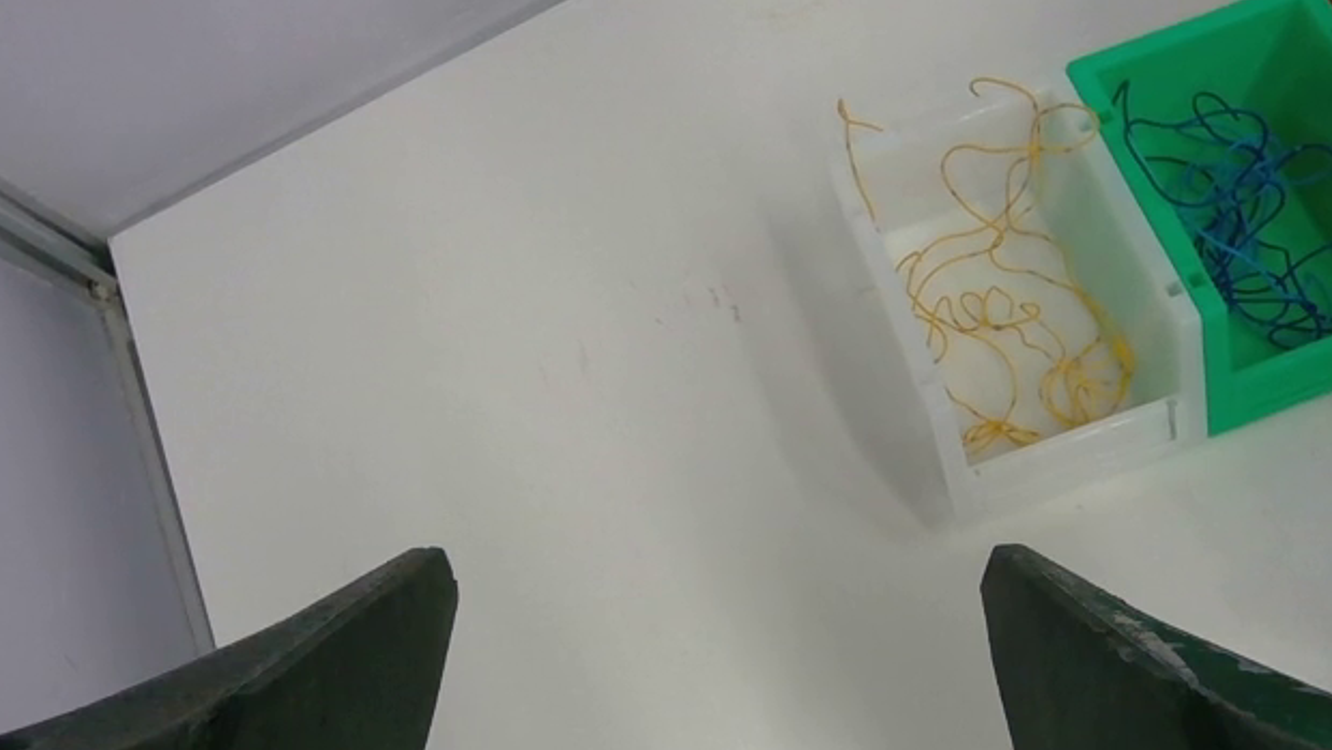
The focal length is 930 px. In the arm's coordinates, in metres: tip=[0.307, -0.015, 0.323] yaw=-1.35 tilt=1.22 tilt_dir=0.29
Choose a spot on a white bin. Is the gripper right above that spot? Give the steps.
White bin: at (1090, 211)
Where the gripper would land: (848, 693)
Offset right in the picture ≈ 0.125 m
Offset up in the picture ≈ 0.211 m
Picture right, in the arm's axes = (cos(yaw), sin(yaw)) = (cos(-1.35), sin(-1.35)) = (0.219, -0.976)
Picture up, in the arm's axes = (-sin(yaw), cos(yaw)) = (0.976, 0.219)
Move = offset right × picture right + offset up × picture up = 0.125 × (0.219, -0.976) + 0.211 × (0.976, 0.219) = (0.233, -0.076) m
Target = tip + move = (0.307, -0.015) + (0.233, -0.076) = (0.540, -0.091) m
Length of the move = √(0.233² + (-0.076)²) = 0.245 m
Lined up (within 0.02 m)? 0.245 ≥ 0.02, so no
